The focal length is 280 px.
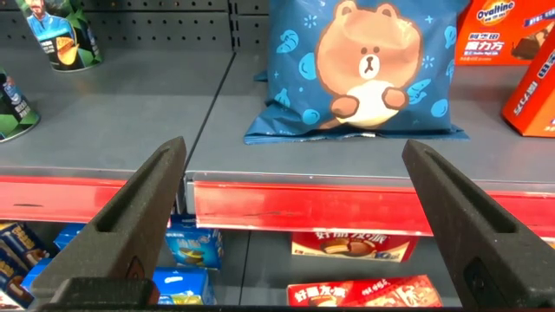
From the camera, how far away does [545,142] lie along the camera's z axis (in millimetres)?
261

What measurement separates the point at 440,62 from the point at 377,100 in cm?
5.8

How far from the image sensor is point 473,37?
1.247ft

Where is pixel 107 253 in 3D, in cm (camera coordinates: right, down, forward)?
(-4.1, 2.4, 6.8)

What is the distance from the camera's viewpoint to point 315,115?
0.785 ft

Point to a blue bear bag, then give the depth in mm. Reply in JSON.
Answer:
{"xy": [364, 70], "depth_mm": 227}

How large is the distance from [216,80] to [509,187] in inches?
12.99

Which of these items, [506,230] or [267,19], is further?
[267,19]

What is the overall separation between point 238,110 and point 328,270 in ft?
1.458

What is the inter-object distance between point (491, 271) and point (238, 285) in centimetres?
58.1

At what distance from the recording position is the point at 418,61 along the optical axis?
0.740ft

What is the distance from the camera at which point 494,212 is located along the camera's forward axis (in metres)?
0.082

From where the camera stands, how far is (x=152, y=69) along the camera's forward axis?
40.7cm

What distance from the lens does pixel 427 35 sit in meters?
0.222

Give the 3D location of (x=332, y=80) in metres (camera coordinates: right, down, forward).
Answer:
(0.046, -0.061, 0.230)

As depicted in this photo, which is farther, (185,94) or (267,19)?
(267,19)

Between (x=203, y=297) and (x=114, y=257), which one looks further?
(x=203, y=297)

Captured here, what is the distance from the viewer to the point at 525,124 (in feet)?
0.863
